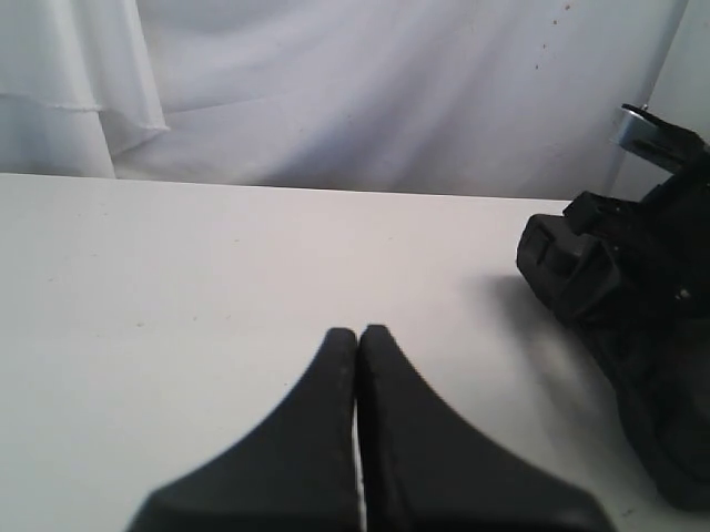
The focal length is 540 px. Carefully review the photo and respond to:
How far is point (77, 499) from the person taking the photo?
31.0 centimetres

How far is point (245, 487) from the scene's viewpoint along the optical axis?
58 millimetres

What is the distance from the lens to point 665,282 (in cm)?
33.0

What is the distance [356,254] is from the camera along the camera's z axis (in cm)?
56.7

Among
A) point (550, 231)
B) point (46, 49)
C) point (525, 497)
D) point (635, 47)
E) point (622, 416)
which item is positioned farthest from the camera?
point (635, 47)

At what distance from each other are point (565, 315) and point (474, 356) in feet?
0.248

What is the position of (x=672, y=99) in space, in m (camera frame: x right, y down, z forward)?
(0.474, -0.211, 0.818)

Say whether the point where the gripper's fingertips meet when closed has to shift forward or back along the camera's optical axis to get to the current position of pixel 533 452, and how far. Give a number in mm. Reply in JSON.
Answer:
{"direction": "forward", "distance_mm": 234}

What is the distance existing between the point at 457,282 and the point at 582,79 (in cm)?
49.5

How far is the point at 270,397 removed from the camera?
0.384 meters

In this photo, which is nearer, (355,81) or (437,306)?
(437,306)

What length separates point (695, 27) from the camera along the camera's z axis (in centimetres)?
76.9

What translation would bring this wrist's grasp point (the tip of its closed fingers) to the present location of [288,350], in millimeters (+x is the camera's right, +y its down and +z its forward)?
(-52, 54, 309)

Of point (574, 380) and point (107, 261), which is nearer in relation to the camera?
point (574, 380)

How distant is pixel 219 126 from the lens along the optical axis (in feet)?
2.821

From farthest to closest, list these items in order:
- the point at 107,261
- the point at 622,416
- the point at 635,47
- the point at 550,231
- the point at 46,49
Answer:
the point at 635,47 > the point at 46,49 > the point at 107,261 > the point at 550,231 > the point at 622,416

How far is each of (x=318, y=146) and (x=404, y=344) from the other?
0.492m

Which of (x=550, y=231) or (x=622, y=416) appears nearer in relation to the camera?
(x=622, y=416)

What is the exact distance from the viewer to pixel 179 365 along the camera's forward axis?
16.13 inches

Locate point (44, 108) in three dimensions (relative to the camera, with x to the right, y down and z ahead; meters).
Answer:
(-0.428, -0.185, 0.767)

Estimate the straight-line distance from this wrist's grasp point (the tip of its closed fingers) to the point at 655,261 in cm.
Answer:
27.5

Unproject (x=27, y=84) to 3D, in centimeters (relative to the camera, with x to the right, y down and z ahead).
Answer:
(-44.5, -21.4, 75.3)

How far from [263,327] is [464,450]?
1.301 feet

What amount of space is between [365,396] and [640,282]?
303 millimetres

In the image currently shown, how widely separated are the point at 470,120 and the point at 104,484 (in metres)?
0.724

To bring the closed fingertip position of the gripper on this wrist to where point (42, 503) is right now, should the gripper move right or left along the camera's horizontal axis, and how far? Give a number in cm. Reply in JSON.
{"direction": "left", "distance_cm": 17.5}

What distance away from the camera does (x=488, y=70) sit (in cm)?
83.7
